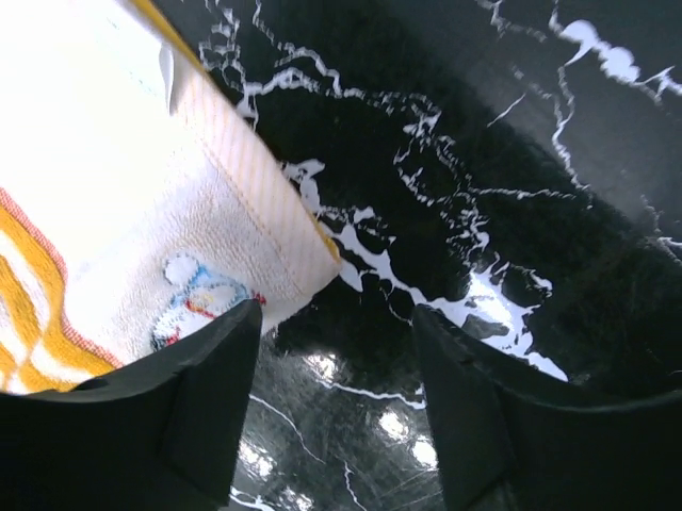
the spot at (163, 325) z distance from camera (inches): 5.7
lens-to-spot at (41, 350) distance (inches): 5.8
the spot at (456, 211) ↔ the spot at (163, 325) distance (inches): 4.4
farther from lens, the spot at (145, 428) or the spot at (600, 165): spot at (600, 165)
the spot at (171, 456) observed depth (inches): 2.7
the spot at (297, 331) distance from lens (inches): 6.6
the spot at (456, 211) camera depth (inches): 6.0
